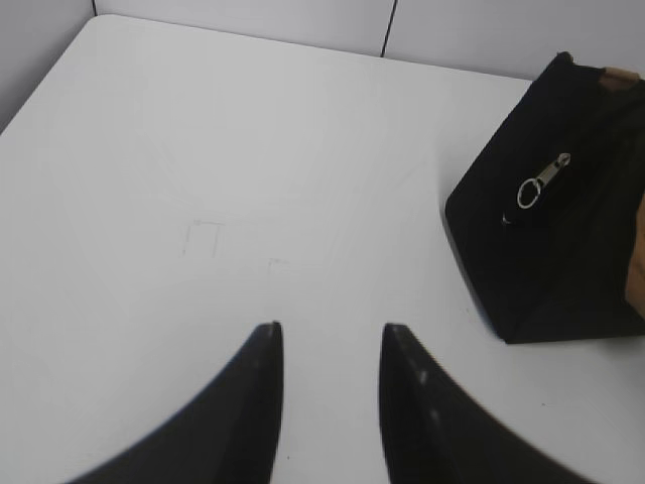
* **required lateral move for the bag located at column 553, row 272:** Right.
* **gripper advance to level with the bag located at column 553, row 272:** 0.229 metres.
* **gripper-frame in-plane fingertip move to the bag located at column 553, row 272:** 0.163 metres right; 0.085 metres down.
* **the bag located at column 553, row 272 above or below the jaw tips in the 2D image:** Above.
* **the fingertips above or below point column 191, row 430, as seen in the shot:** Above.
